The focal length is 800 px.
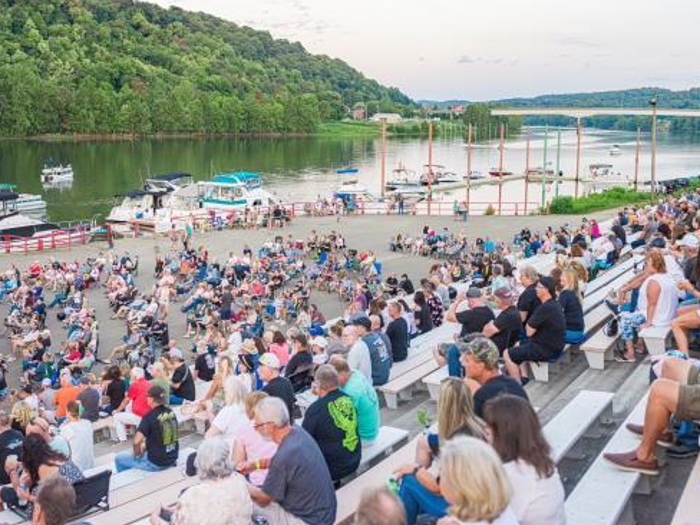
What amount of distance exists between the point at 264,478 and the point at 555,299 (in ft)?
14.8

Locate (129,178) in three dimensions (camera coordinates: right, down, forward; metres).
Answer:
(-19.56, -7.45, 70.78)

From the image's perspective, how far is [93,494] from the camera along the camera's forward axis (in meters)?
6.03

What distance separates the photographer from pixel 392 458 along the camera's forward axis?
6067 millimetres

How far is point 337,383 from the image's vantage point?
5.68 m

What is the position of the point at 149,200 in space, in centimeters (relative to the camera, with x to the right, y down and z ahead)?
(-980, -305, 3901)

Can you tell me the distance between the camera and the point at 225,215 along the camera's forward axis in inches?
1452

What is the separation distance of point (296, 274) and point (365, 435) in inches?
686

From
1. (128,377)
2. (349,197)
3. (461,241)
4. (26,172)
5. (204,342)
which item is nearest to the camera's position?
(128,377)

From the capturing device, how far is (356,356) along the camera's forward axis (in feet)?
28.0

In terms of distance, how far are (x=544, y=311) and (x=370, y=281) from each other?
13.7 m

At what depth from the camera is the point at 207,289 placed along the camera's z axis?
64.6 feet

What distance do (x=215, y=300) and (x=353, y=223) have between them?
1650 cm

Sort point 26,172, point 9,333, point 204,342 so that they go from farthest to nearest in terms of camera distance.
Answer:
1. point 26,172
2. point 9,333
3. point 204,342

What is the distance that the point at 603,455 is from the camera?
18.8ft

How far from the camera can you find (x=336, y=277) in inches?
863

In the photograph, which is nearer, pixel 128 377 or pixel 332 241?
pixel 128 377

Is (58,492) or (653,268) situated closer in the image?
(58,492)

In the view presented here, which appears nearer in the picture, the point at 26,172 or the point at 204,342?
the point at 204,342

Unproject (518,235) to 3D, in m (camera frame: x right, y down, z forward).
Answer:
(5.98, -0.94, 28.33)

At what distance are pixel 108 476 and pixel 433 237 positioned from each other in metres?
21.9

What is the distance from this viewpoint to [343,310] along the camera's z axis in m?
19.8

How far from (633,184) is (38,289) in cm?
5906
